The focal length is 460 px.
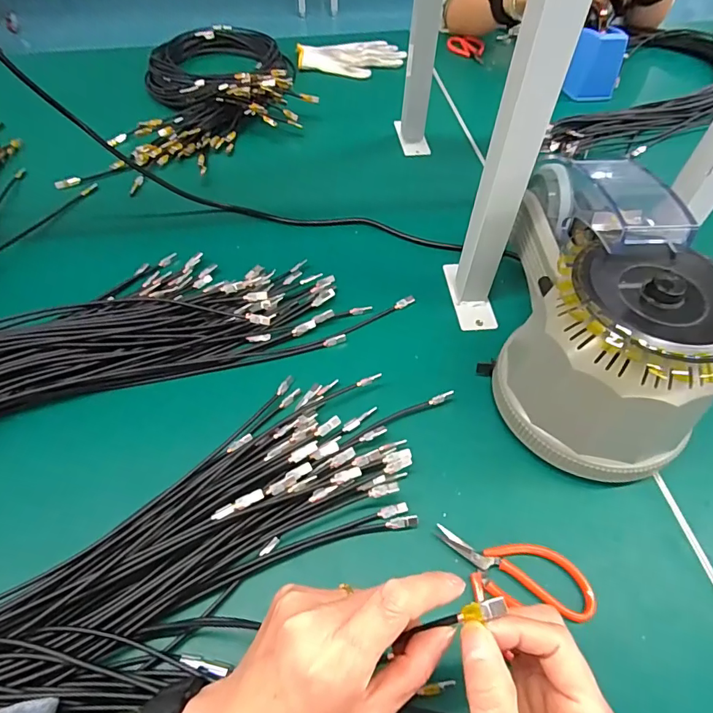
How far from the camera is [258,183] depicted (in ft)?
2.145

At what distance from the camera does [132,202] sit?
0.645 meters

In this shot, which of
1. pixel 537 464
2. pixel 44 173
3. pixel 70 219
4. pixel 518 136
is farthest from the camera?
pixel 44 173

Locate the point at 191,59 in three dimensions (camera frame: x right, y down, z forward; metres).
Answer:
(-0.328, -0.589, 0.911)

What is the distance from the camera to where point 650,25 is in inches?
38.80

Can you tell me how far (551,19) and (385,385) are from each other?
0.296m

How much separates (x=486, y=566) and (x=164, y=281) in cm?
43.0

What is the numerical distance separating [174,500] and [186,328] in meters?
0.181

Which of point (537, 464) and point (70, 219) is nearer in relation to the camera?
point (537, 464)

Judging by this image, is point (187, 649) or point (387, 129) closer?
point (187, 649)

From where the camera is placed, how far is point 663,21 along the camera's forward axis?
0.992m

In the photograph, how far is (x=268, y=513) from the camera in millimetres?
352

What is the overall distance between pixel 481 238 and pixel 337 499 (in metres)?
0.265

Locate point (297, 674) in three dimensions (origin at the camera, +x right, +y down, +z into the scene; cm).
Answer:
(-2.4, 12.9, 18.6)

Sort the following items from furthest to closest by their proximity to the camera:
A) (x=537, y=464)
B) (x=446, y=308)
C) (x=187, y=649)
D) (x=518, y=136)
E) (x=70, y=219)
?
(x=70, y=219)
(x=446, y=308)
(x=537, y=464)
(x=518, y=136)
(x=187, y=649)

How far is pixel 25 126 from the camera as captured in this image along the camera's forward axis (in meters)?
0.695

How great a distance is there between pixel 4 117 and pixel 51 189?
7.47 inches

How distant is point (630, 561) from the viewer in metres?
0.345

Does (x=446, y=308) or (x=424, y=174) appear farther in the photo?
(x=424, y=174)

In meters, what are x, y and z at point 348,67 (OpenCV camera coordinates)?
(-0.015, -0.536, 0.849)

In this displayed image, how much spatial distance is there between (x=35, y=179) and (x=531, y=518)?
0.776 meters

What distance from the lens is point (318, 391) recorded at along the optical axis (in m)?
0.428

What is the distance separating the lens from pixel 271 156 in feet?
2.264
